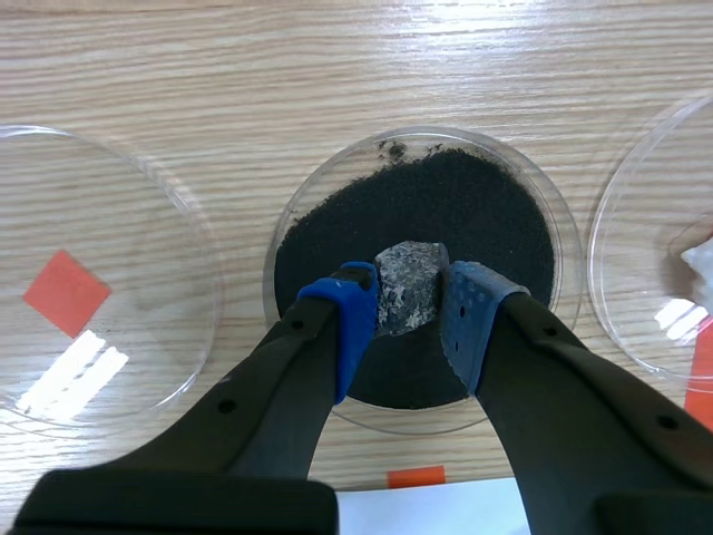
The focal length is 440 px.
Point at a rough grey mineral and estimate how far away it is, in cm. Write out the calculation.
Location: (409, 288)
Edges: (380, 289), (440, 287)
Size in pixels = sqrt((440 - 380)**2 + (289 - 287)**2) = 60 px
Physical size ~ 2.1 cm
Depth = focal length * physical size / size in pixels = 440 * 2.1 / 60 = 15.4 cm
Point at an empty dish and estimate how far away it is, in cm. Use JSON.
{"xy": [101, 280], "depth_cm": 13.4}
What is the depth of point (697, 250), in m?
0.130
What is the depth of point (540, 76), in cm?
12.5
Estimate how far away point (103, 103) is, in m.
0.122
